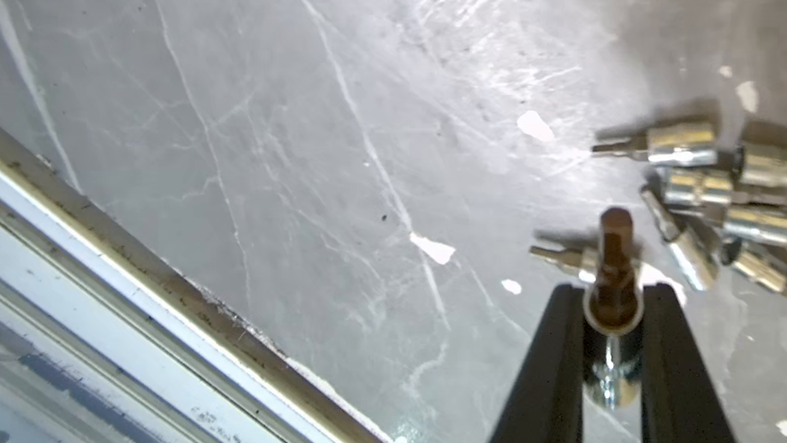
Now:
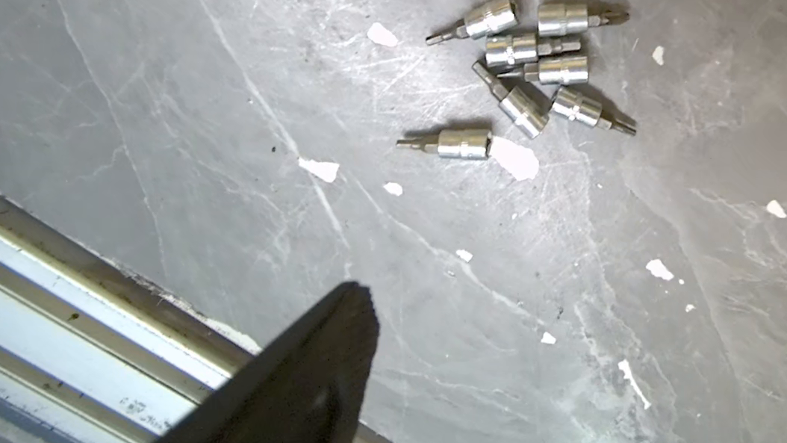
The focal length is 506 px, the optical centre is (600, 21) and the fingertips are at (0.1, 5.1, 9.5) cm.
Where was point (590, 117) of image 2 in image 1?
[775, 283]
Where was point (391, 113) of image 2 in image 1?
[527, 211]
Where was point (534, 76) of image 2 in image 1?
[718, 223]
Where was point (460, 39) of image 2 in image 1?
[634, 160]
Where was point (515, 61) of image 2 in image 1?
[700, 202]
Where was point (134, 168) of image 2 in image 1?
[227, 201]
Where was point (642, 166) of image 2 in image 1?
out of view
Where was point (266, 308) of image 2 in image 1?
[351, 363]
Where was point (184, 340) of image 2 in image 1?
[261, 371]
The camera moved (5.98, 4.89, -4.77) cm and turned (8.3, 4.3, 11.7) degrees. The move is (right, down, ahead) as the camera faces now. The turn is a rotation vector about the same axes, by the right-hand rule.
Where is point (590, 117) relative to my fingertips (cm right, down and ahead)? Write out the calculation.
Match in image 1: (775, 283)
Lens distortion: small
Without the rotation = (775, 283) rotated by (-8.3, -4.3, -11.7) degrees = (806, 333)
Shift in x = 806 - 590 = 216 px
Pixels from centre = 806 - 600 = 206 px
Depth = (focal length · move right - pixels from centre · move ahead) / shift = (506 · 5.98 - 206 · (-4.77)) / 216 = (3025.88 - (-982.62)) / 216 = 4008.5 / 216 = 18.6 cm
Right of the camera ≈ -0.3 cm
Down from the camera ≈ 3.3 cm
From the fingertips = (right, down, depth) - fingertips = (-0.3, 3.3, 18.6) - (0.1, 5.1, 9.5) = (-0.4, -1.8, 9.1) cm
If I closed now, would that point be between the fingertips? no
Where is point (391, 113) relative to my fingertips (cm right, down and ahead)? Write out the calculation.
Match in image 1: (527, 211)
Lens distortion: small
Without the rotation = (527, 211) rotated by (-8.3, -4.3, -11.7) degrees = (533, 319)
Shift in y = 319 - 113 = 206 px
Pixels from centre = 319 - 21 = 298 px
Depth = (focal length · move down - pixels from centre · move ahead) / shift = (506 · 4.89 - 298 · (-4.77)) / 206 = (2474.34 - (-1421.46)) / 206 = 3895.8 / 206 = 18.9 cm
Right of the camera ≈ -7.8 cm
Down from the camera ≈ 3.2 cm
From the fingertips = (right, down, depth) - fingertips = (-7.8, 3.2, 18.9) - (0.1, 5.1, 9.5) = (-7.9, -1.9, 9.4) cm
If I closed now, would that point be between the fingertips? no
